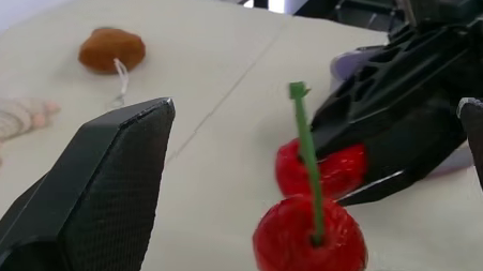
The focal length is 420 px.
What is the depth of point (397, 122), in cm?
12.5
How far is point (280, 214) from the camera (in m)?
0.106
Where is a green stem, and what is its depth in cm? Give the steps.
Position in the image: (305, 146)
Endpoints: (298, 81), (317, 244)
Apparent size = √((317 − 298)² + (244 − 81)²) = 164 px
Real size ≈ 4.0 cm
Depth = focal length × real size ÷ apparent size = 420 × 4.0 ÷ 164 = 10.2 cm
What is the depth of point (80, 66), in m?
0.550
